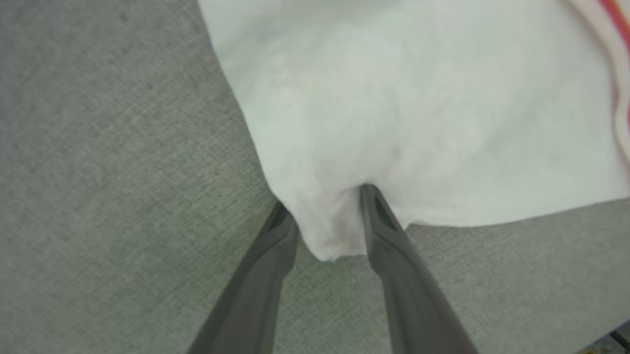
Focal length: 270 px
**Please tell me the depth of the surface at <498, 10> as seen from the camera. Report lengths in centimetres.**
around 7.9 cm

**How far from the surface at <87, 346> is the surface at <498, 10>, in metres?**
around 0.199 m

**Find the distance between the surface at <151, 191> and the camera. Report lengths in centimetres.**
around 8.7 cm

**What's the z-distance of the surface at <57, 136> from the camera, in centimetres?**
around 8.2 cm

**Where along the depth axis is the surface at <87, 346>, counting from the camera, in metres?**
around 0.109 m

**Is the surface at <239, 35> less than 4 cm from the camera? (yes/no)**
no

